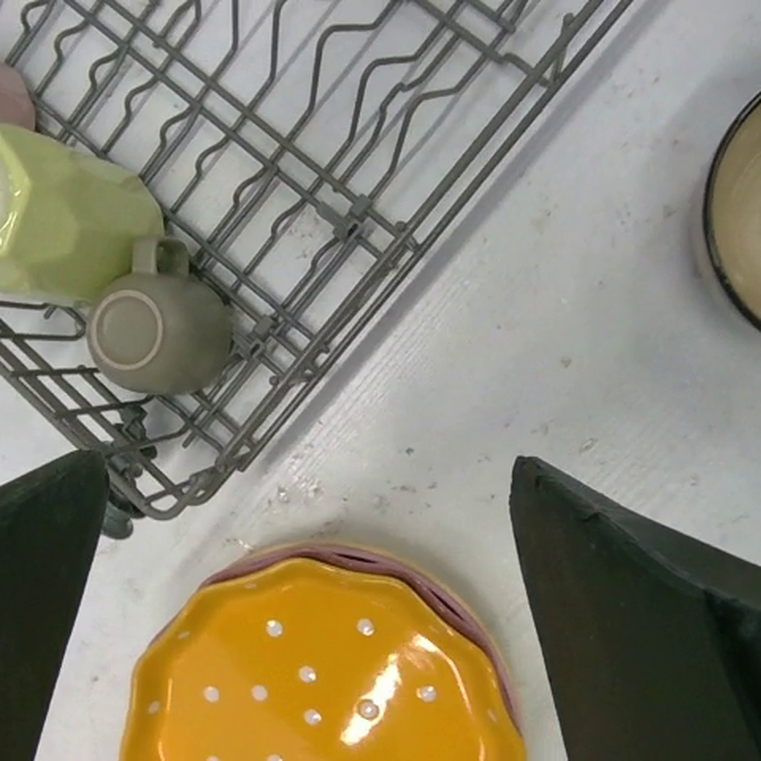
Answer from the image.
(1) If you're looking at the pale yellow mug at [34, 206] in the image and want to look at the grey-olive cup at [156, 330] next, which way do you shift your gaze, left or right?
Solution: right
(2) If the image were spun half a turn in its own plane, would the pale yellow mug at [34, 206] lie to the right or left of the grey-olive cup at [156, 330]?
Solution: right
